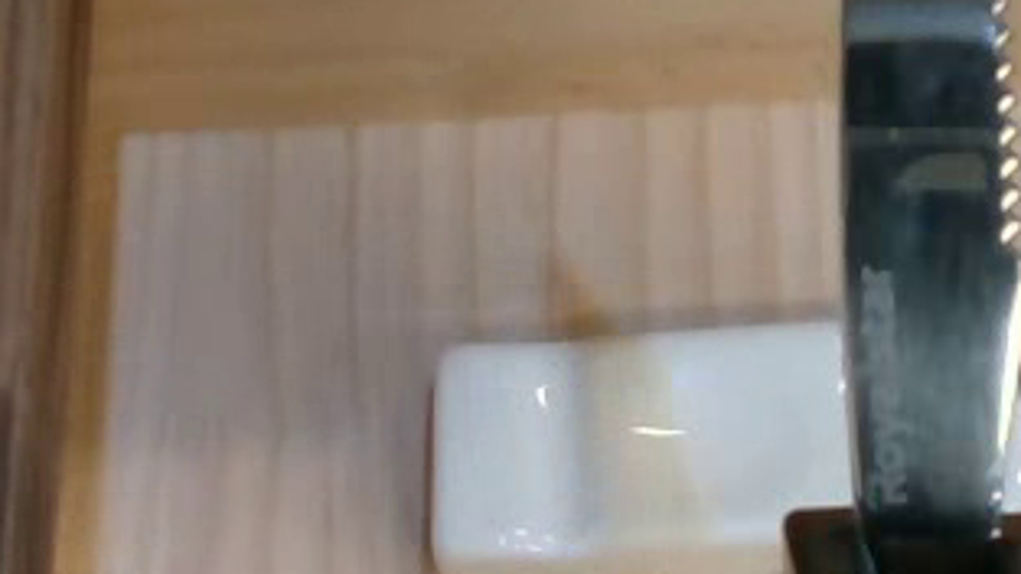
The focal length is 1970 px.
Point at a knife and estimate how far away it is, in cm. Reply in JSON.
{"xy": [934, 269], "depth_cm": 16.9}
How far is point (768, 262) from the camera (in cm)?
38.1
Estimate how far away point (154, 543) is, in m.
0.371
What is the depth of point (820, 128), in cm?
38.9
